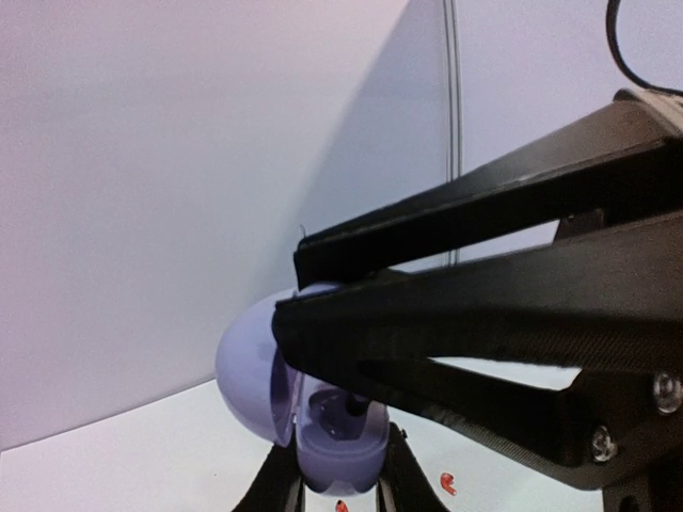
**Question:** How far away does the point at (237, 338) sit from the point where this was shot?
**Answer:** 7.3 cm

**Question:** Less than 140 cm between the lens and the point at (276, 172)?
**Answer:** Yes

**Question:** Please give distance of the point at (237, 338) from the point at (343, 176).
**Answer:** 64.5 cm

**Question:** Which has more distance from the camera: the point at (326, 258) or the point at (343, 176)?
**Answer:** The point at (343, 176)

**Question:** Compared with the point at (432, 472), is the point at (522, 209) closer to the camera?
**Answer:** Yes

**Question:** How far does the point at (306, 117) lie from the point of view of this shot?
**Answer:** 61.5 cm

